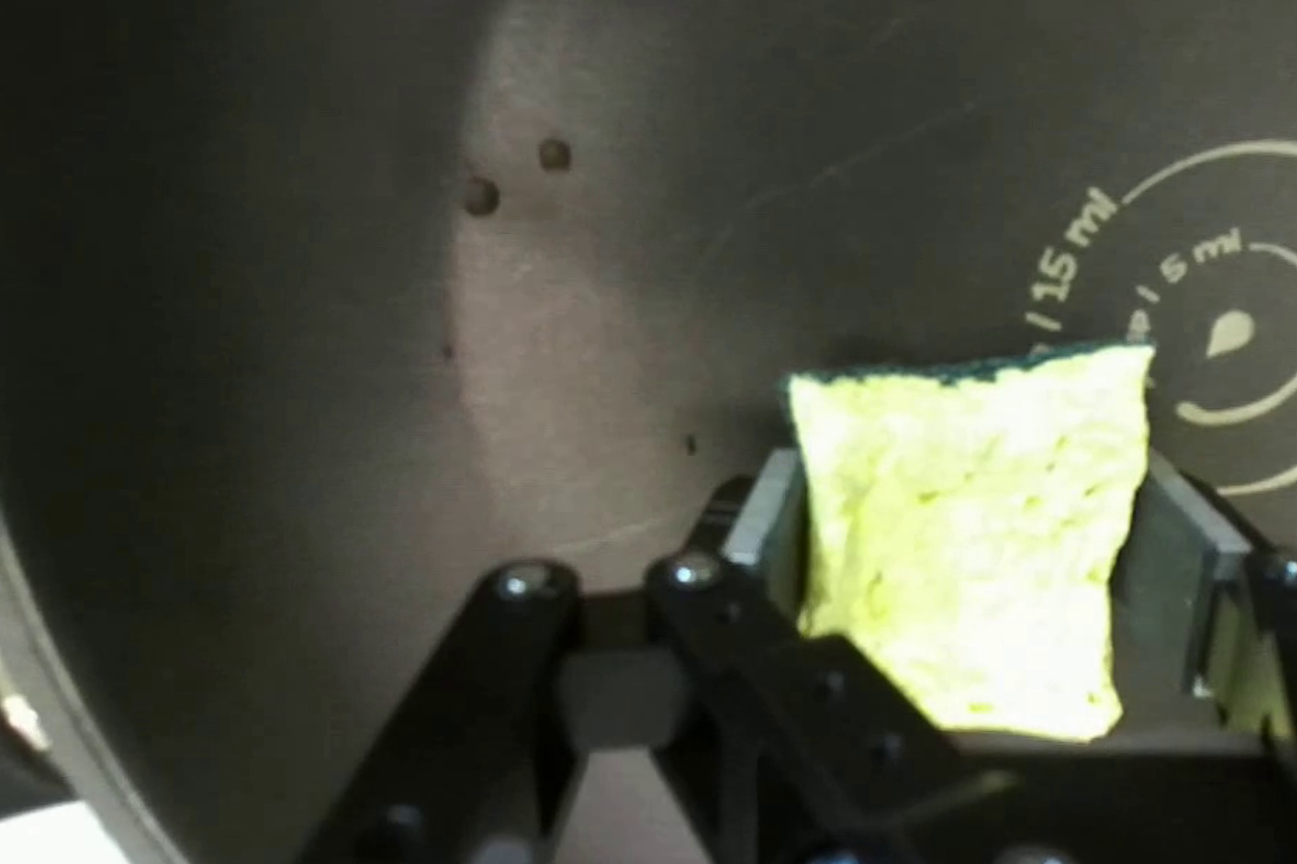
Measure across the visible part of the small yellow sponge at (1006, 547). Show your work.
True span: about 4.6 cm
Endpoints: (809, 559), (1124, 540)
Span in the image = sqrt((1124 - 809)^2 + (559 - 540)^2) = 316 px
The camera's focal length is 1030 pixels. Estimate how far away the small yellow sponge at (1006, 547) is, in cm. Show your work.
Depth = focal length * true span / span in the image = 1030 * 4.6 / 316 = 15.0 cm
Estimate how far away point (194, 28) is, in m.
0.14
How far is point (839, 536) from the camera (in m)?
0.15
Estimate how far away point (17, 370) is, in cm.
12.8
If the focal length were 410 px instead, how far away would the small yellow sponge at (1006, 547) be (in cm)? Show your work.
Depth = focal length * true span / span in the image = 410 * 4.6 / 316 = 6.0 cm
